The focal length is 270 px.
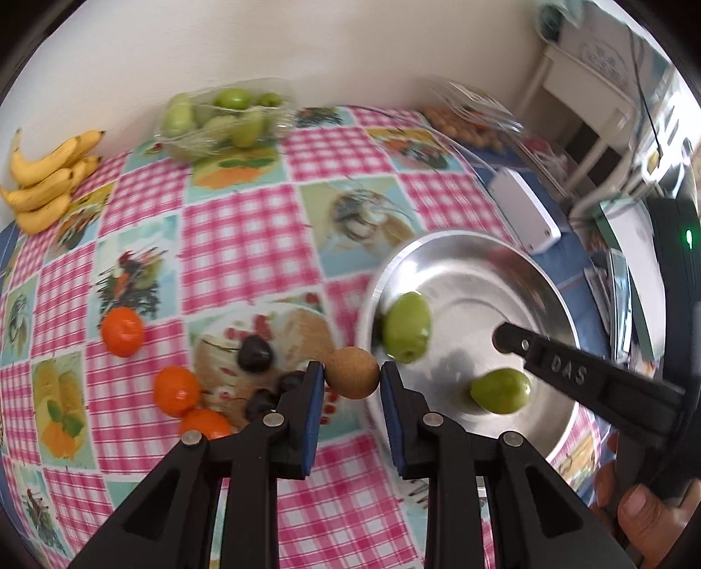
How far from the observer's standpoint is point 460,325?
0.758 feet

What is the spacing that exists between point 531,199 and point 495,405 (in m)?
0.26

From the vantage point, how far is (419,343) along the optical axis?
0.18 meters

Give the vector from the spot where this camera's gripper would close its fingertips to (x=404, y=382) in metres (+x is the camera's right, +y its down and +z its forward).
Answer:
(0.043, 0.029, 0.070)

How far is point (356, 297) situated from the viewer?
0.23m

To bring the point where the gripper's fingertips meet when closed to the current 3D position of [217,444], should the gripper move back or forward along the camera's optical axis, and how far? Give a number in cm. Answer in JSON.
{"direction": "back", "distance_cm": 6.4}

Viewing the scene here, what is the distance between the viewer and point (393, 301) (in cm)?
21.4

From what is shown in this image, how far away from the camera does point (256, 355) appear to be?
0.18 metres

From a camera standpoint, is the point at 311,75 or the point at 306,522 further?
the point at 311,75

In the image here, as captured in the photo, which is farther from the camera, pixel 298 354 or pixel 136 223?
pixel 136 223

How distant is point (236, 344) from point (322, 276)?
0.09 meters

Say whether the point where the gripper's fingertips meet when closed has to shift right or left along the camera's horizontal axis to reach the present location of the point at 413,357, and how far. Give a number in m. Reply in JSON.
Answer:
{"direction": "right", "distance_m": 0.047}

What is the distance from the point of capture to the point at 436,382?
20.5cm

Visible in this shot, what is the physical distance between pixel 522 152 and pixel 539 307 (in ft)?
1.40

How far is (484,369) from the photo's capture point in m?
0.22

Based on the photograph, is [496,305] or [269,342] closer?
[269,342]

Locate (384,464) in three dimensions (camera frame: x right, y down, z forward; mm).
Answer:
(26, 122, 173)

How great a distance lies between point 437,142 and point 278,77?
27.4 centimetres

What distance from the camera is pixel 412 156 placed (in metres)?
0.33

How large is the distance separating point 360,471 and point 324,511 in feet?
0.14

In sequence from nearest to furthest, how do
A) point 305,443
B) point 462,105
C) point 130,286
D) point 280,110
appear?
point 305,443 < point 130,286 < point 280,110 < point 462,105

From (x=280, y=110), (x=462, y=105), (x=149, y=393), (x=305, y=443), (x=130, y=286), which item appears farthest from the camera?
(x=462, y=105)

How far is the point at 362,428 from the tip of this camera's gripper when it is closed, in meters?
0.08

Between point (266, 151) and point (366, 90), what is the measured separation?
0.23 m

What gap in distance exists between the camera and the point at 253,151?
0.29m

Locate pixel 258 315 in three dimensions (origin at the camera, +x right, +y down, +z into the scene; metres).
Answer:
(-0.073, 0.012, 0.207)

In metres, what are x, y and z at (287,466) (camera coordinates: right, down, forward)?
(-0.017, 0.045, 0.062)
